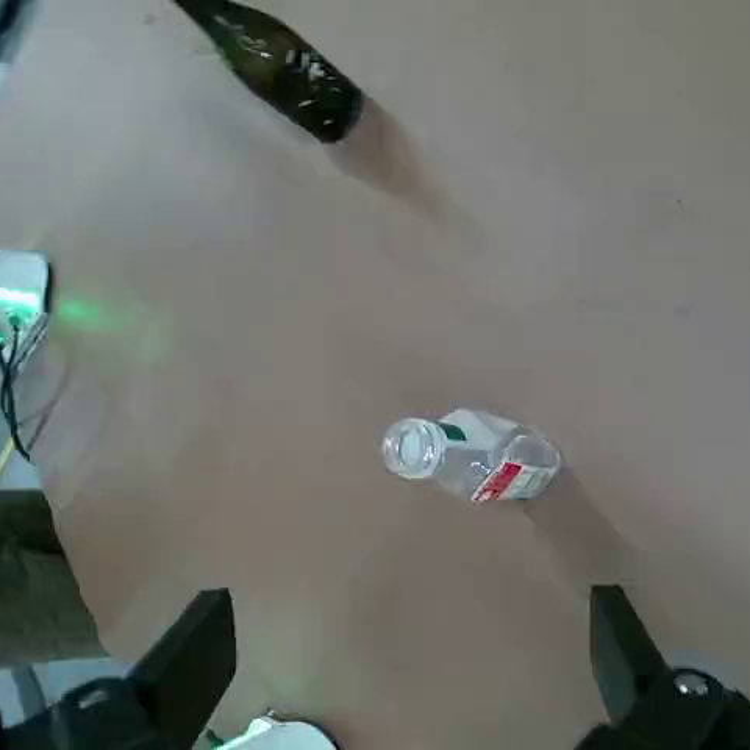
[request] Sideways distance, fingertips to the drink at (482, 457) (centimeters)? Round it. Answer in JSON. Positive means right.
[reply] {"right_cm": 3}
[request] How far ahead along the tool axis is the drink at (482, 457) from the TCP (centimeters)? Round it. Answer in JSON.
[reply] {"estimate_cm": 27}
